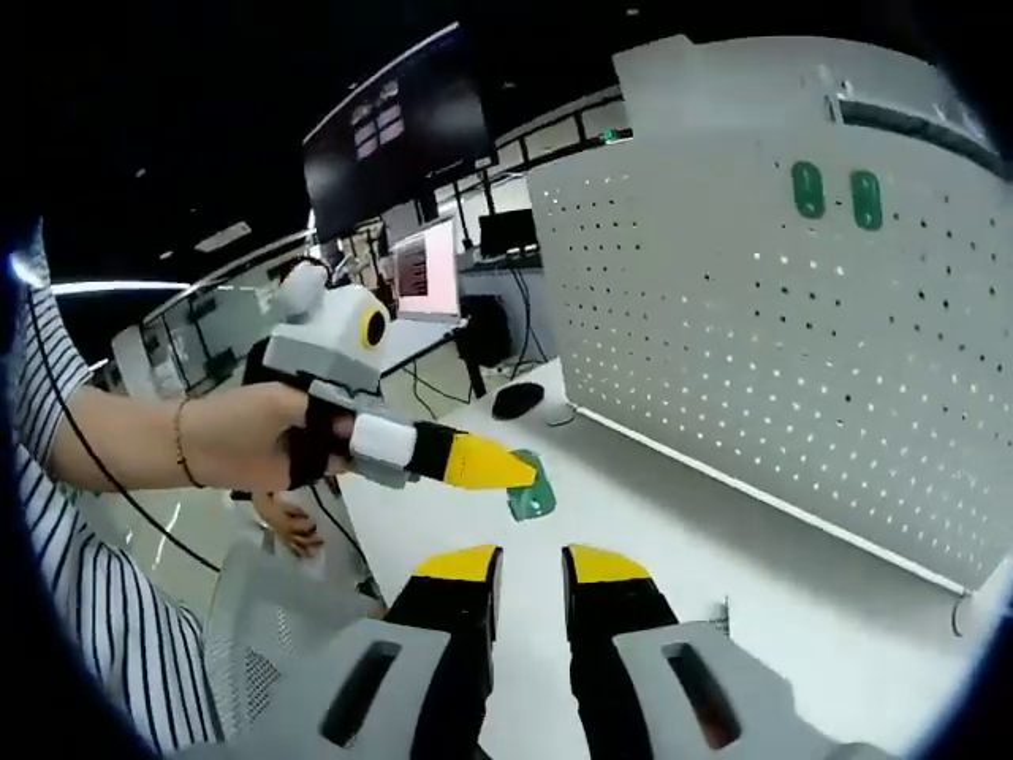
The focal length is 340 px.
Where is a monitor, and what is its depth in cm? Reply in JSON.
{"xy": [428, 262], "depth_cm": 74.1}
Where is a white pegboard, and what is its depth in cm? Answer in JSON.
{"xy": [771, 344], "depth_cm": 23.8}
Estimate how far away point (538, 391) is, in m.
0.596
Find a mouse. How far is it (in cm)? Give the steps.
Location: (515, 399)
Edges: (496, 400), (542, 400)
Apparent size = 542 - 496 = 46 px
True size ≈ 8.1 cm
Distance = focal length × true size / apparent size = 340 × 8.1 / 46 = 59.9 cm
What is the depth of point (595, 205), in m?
0.329
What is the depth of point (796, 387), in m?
0.229
